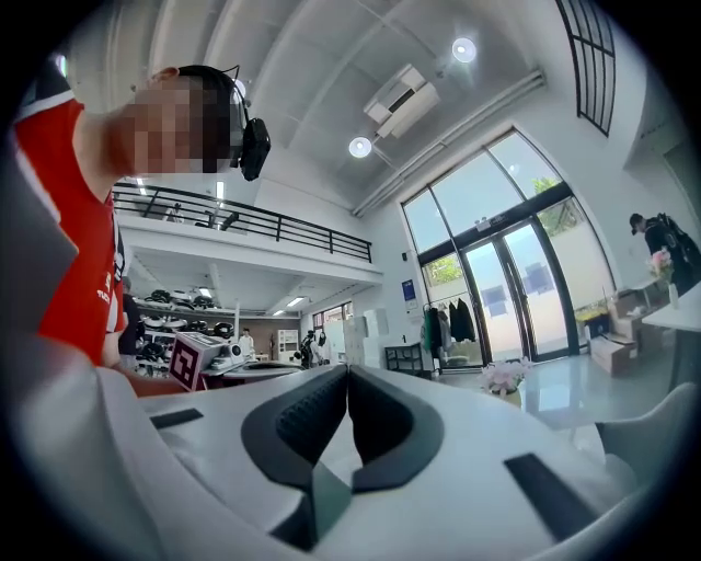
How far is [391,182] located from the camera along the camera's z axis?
133.82 inches

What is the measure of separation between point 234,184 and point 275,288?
2.999m

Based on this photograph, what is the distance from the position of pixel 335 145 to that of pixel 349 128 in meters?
0.503

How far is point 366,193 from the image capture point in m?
4.298

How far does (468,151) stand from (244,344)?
712.1 centimetres

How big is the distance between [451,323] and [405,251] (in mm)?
1671

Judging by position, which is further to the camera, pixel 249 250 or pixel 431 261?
pixel 431 261

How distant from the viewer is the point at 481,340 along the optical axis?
2.123m

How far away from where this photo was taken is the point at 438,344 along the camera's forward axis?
2388 millimetres

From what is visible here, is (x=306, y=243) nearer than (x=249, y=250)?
No

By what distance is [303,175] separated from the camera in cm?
358.1

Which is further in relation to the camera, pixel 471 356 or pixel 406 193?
pixel 406 193

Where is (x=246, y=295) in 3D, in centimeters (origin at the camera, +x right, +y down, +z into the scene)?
(-283.1, 45.5, 409.0)

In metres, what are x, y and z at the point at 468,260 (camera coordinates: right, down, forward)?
(2.118, -0.332, 2.579)

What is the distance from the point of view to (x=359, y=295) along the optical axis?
4.361m

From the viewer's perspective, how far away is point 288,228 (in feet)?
9.765

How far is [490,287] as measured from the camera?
7.362 feet
